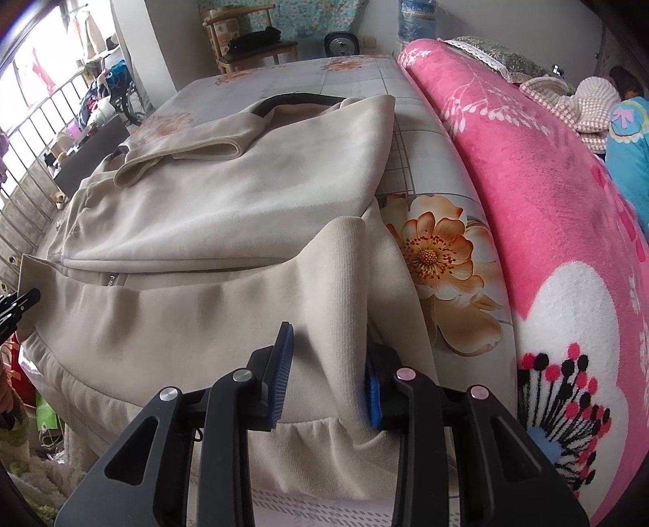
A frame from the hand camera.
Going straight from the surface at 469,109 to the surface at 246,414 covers fourteen inches.
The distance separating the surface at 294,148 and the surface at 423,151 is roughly five inches.
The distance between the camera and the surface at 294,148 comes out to eight inches.
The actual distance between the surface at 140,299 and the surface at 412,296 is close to seven inches.
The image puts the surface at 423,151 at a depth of eight inches.
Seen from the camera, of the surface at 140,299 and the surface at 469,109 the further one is the surface at 469,109.
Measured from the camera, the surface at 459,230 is six inches away.
